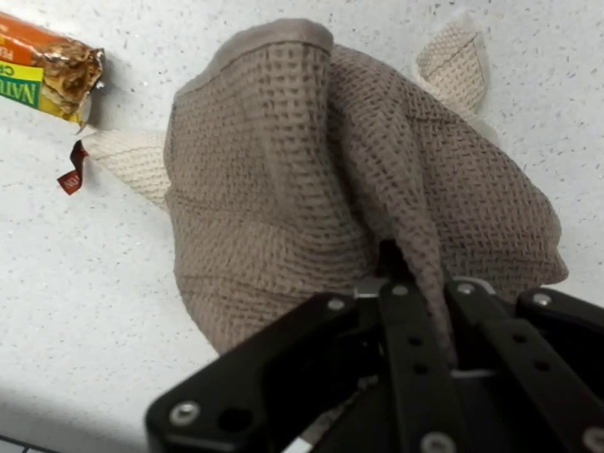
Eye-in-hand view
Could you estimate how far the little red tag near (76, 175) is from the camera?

30.0 centimetres

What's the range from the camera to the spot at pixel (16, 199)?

32.9 centimetres

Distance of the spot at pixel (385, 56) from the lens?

27.1 centimetres

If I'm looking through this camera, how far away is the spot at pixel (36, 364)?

41.2 centimetres

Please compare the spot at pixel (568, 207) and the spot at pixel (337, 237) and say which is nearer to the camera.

the spot at pixel (337, 237)

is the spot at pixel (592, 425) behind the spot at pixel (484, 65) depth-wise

no

